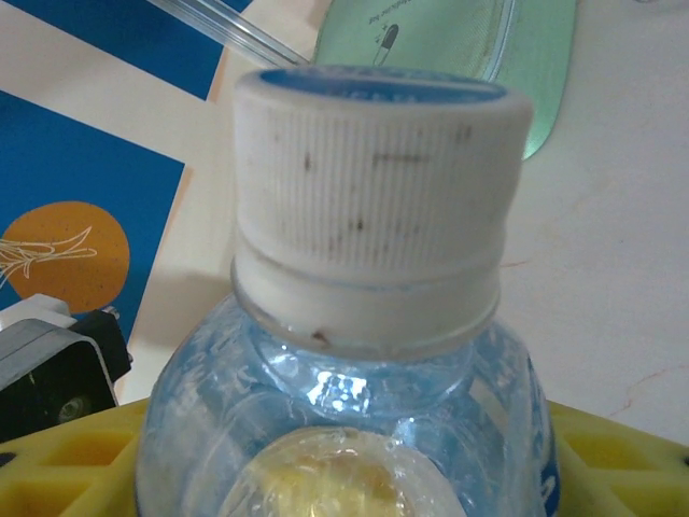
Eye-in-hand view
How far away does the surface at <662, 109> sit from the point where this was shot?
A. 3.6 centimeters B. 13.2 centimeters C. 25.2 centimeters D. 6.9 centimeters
C
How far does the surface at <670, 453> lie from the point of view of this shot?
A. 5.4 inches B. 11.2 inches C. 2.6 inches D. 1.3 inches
C
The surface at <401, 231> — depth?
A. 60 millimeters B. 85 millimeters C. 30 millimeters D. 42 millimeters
A
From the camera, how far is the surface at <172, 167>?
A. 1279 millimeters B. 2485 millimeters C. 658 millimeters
C
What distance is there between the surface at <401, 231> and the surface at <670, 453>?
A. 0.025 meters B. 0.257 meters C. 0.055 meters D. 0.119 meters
C
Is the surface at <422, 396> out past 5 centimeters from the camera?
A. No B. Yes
B
